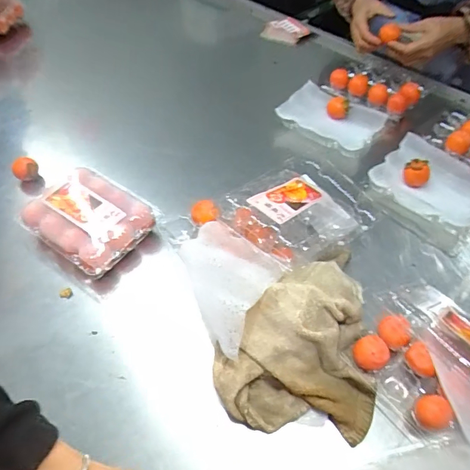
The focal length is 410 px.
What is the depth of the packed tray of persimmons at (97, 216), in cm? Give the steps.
Opposite edges: (50, 188), (133, 250)
Real size ≈ 16.7 cm
Size in the image = √((133 − 50)² + (250 − 188)²) = 104 px
Depth = focal length × real size ÷ size in the image = 410 × 16.7 ÷ 104 = 65.8 cm
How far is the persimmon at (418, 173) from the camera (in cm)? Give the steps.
Opposite edges: (416, 158), (416, 188)
Real size ≈ 5.3 cm
Size in the image = 188 − 158 = 30 px
Depth = focal length × real size ÷ size in the image = 410 × 5.3 ÷ 30 = 72.4 cm
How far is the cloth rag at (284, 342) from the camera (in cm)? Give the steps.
Opposite edges: (340, 268), (342, 436)
Real size ≈ 21.3 cm
Size in the image = √((342 − 340)² + (436 − 268)²) = 168 px
Depth = focal length × real size ÷ size in the image = 410 × 21.3 ÷ 168 = 52.0 cm
